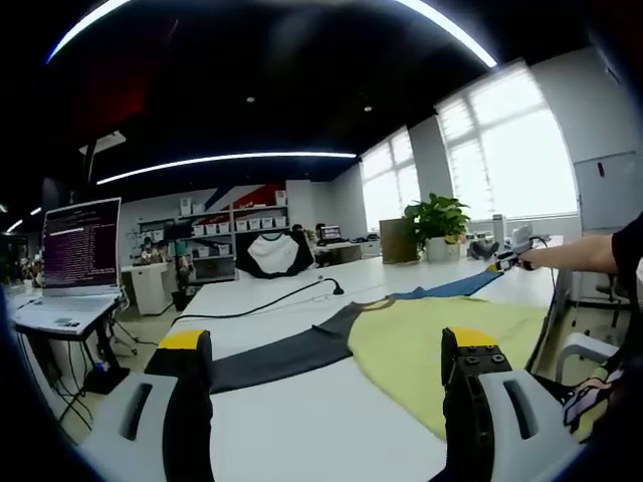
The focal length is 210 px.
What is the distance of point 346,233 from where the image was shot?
18.373ft

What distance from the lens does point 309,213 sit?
17.971 feet

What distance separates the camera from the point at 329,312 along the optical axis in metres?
0.529

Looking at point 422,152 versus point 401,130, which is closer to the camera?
point 422,152

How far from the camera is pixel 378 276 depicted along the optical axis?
888 mm

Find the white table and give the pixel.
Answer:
(301, 422)

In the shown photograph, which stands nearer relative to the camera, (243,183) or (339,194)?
(243,183)

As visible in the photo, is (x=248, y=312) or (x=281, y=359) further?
(x=248, y=312)

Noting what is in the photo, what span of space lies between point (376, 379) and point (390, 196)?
3.885 m

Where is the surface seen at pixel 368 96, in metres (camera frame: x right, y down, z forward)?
(0.551, -1.990, 2.457)

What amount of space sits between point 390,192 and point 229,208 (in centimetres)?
382.1

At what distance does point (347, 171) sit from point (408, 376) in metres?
5.383

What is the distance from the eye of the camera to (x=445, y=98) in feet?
7.176

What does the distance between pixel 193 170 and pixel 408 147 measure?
458.4cm

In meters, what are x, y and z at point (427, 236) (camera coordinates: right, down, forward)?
(0.523, -0.010, 1.040)

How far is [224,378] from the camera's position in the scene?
245 mm

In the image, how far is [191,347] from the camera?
0.248 feet

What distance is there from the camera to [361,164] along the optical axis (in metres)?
4.623
